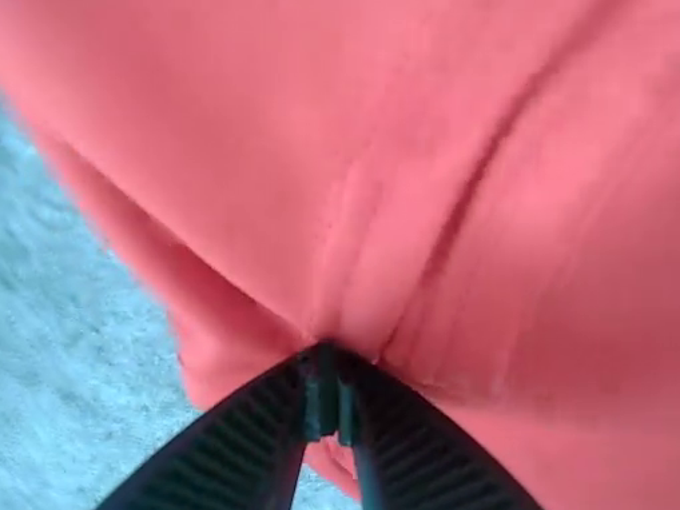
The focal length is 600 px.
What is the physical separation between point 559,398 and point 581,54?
73 millimetres

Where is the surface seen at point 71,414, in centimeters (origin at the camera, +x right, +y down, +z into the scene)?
(-7.3, 4.4, 16.9)

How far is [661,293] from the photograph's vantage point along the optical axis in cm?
10.7

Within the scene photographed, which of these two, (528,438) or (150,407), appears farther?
(150,407)

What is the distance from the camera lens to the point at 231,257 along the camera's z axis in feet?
0.40

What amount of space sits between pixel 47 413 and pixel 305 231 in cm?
10.4

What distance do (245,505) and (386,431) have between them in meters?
0.03

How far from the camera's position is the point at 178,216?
11.8cm

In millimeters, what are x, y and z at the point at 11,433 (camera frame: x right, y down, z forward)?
(-95, 52, 180)

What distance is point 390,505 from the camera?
8.7 centimetres

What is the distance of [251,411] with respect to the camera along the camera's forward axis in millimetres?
106

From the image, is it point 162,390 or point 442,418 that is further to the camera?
point 162,390

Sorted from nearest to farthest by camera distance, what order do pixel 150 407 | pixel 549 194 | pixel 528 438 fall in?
pixel 549 194, pixel 528 438, pixel 150 407

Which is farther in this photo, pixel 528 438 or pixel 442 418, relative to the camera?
pixel 528 438

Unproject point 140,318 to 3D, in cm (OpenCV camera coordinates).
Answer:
(-4.5, 1.5, 14.1)

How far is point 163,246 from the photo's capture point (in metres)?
0.12

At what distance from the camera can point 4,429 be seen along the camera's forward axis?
0.590 ft

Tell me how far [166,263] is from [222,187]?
0.02m

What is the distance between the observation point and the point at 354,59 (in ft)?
0.31

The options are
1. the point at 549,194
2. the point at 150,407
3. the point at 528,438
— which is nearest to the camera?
the point at 549,194

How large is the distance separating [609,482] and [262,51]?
124mm

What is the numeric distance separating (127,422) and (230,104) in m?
0.10

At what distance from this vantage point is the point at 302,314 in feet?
0.42
